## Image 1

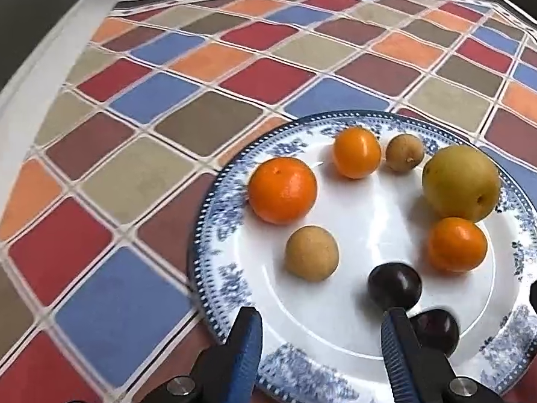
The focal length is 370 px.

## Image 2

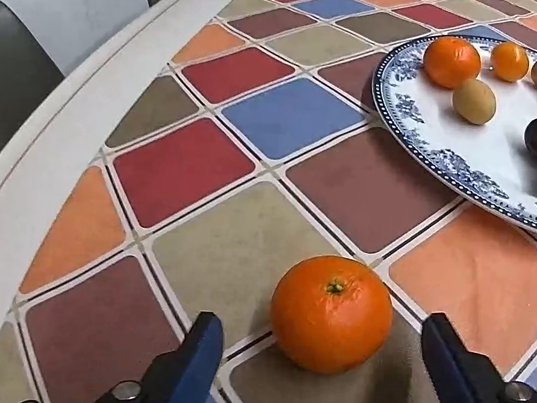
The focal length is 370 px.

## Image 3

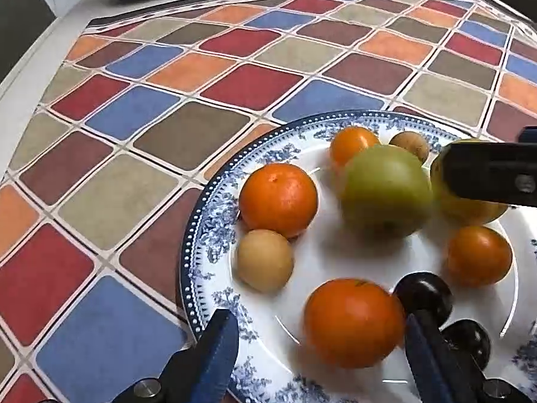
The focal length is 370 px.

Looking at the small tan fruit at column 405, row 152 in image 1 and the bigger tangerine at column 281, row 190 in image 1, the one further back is the small tan fruit.
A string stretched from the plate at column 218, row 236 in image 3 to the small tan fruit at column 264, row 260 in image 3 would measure 3.7 cm.
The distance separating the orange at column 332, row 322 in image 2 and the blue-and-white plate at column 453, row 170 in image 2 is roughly 10.4 cm.
